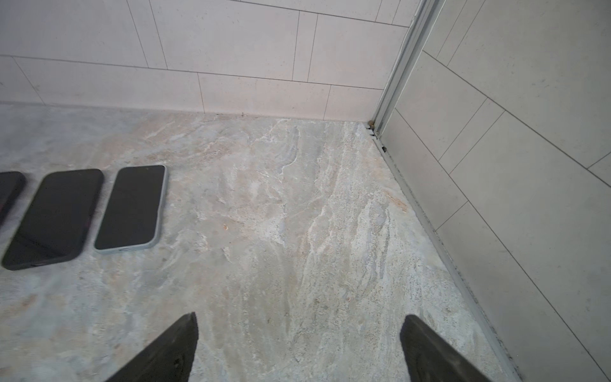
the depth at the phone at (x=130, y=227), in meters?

0.298 meters

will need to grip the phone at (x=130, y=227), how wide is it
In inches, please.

3.1 inches

